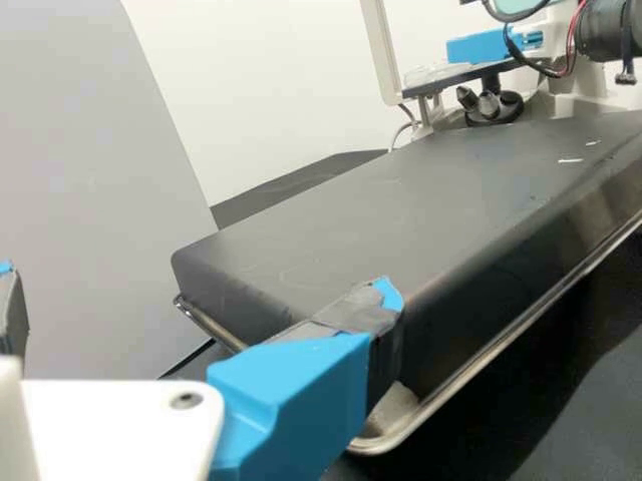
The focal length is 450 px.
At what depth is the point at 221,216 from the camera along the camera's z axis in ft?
4.102

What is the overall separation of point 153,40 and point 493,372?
1.284m

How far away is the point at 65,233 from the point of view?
40.0cm

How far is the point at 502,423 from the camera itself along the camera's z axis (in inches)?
10.90

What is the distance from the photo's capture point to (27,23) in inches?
14.70

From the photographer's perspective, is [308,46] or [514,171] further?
[308,46]

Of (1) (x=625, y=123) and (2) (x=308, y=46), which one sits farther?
(2) (x=308, y=46)

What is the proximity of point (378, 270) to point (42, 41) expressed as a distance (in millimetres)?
348

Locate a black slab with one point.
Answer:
(421, 214)

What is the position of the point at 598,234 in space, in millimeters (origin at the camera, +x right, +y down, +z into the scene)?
(177, -4, 289)

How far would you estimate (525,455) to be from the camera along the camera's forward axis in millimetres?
253

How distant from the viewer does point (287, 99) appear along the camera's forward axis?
153.9 centimetres

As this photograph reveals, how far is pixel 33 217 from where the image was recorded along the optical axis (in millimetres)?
383

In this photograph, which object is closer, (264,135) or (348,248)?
(348,248)

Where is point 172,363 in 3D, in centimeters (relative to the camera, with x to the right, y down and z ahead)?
(-15.5, 12.8, 47.4)

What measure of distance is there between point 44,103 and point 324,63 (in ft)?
4.079

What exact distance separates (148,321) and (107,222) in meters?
0.105

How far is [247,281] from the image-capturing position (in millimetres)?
290
